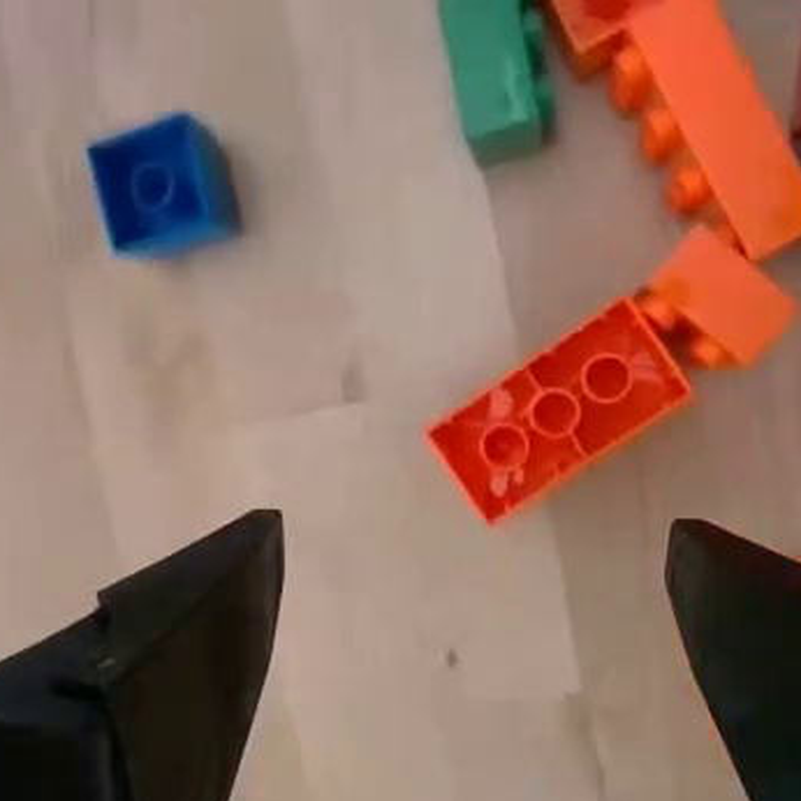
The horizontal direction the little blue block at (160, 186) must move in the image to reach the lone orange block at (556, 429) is right.
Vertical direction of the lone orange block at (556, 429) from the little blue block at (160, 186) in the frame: down
